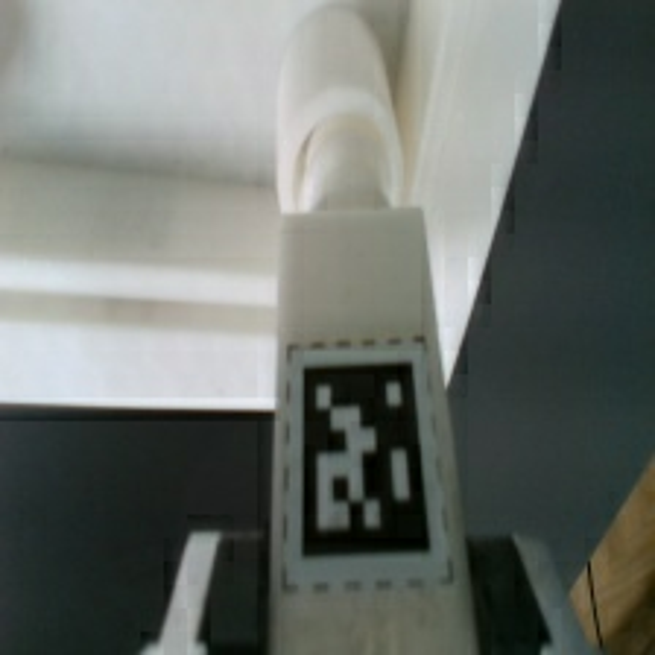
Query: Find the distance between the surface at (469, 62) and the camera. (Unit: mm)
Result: 112
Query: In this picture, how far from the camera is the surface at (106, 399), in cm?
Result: 14.4
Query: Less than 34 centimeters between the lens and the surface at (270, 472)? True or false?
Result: true
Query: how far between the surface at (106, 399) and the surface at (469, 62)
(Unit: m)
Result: 0.119
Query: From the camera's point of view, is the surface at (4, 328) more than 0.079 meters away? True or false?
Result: true
